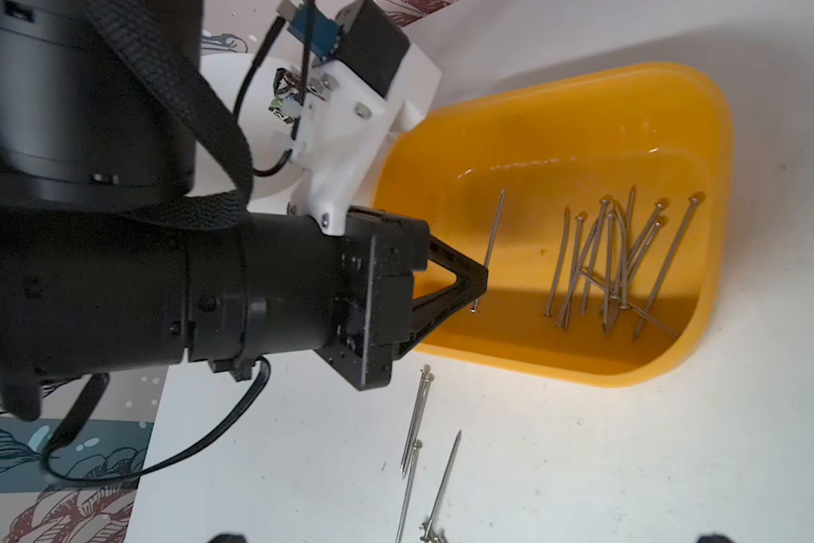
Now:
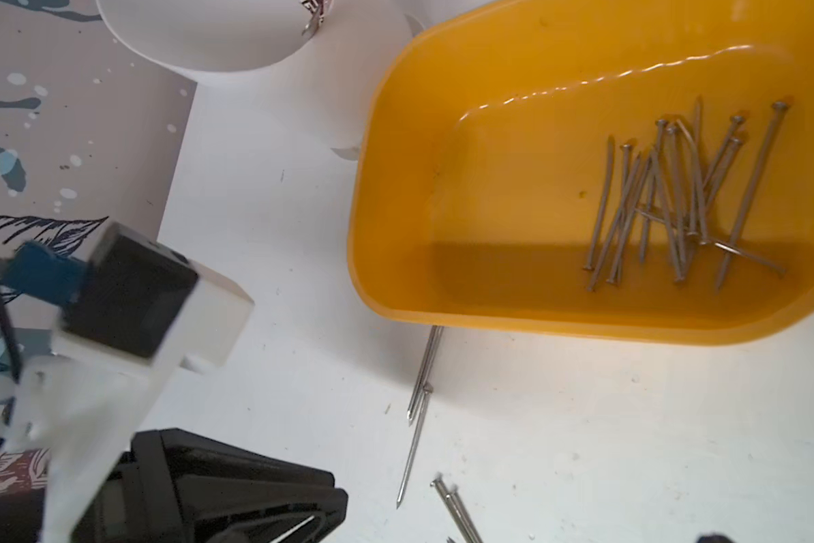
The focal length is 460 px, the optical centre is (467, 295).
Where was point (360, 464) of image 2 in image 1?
[362, 518]
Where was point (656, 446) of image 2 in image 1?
[599, 477]
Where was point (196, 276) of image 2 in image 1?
moved
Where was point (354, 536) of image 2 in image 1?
out of view
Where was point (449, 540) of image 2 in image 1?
out of view
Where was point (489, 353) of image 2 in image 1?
[465, 409]
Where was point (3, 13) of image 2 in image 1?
hidden
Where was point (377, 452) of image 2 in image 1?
[376, 505]
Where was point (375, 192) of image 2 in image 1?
hidden
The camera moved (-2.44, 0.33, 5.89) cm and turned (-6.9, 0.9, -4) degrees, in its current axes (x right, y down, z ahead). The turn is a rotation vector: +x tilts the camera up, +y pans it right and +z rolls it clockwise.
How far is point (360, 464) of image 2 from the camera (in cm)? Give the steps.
Match in image 1: (362, 518)
Lens distortion: small, but non-square pixels can throw off triangulation
Depth by eye ≈ 32.3 cm
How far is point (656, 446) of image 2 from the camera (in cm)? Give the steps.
Match in image 1: (599, 477)
Lens distortion: small, but non-square pixels can throw off triangulation
Depth by eye ≈ 22.6 cm
